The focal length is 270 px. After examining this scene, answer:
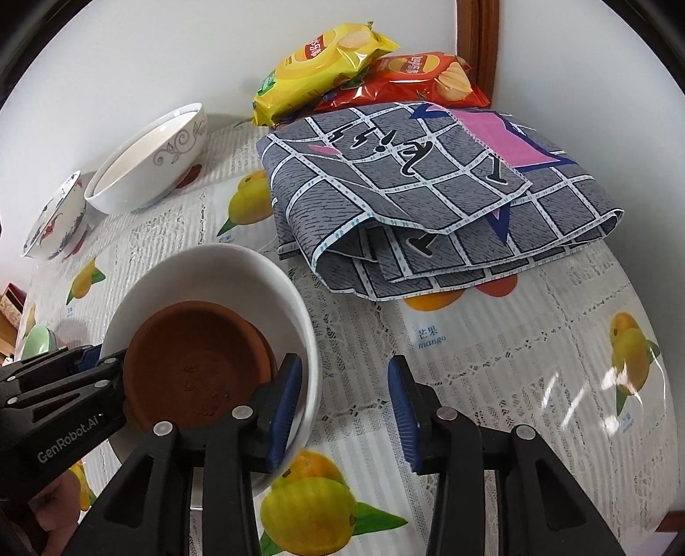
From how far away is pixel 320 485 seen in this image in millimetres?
111

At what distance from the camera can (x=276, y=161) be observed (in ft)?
0.551

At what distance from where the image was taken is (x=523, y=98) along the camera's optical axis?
29.5 cm

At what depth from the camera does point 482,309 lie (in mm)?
150

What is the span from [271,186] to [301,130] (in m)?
0.079

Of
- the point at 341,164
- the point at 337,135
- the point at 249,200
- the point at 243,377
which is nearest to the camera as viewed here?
the point at 243,377

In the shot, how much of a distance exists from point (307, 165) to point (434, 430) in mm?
143

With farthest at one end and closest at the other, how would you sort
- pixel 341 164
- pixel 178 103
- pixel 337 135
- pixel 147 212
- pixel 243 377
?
pixel 178 103, pixel 147 212, pixel 337 135, pixel 341 164, pixel 243 377

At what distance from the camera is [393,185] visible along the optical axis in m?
0.169

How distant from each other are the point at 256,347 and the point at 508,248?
15.9 centimetres

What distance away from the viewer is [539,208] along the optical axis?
0.504 ft

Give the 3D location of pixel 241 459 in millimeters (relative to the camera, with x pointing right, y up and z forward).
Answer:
(-27, -47, 55)

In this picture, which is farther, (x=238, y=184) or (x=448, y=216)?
(x=238, y=184)

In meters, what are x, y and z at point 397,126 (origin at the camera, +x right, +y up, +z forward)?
(0.044, 0.125, 0.194)

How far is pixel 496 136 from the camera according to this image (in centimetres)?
18.4

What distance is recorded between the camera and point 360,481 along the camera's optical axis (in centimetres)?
11.0

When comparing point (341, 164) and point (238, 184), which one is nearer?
point (341, 164)

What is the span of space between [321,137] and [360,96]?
11.9cm

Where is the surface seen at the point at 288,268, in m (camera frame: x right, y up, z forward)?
(-0.037, 0.007, 0.184)

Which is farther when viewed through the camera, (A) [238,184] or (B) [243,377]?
(A) [238,184]

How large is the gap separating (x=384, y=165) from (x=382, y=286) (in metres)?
0.096

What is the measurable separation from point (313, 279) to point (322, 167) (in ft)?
0.234

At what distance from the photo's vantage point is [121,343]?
0.108 metres
